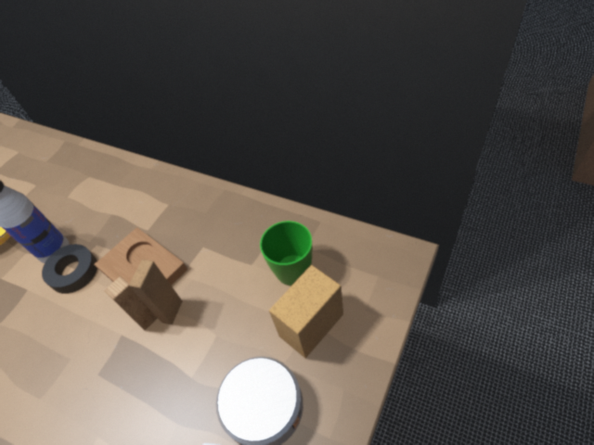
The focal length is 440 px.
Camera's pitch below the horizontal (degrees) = 53
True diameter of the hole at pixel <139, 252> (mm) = 36
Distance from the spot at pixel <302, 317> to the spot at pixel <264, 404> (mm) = 91
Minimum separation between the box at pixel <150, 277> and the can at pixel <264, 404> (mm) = 107
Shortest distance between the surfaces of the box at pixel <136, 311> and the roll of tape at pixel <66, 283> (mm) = 98
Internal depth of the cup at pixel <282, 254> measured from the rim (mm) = 62
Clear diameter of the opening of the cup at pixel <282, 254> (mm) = 57
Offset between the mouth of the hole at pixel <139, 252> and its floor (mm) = 8
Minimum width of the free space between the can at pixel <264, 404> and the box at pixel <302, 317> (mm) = 23
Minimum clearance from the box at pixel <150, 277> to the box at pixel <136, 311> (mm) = 7
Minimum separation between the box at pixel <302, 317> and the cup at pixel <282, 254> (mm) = 17
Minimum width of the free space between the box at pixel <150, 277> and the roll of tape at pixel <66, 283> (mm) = 121
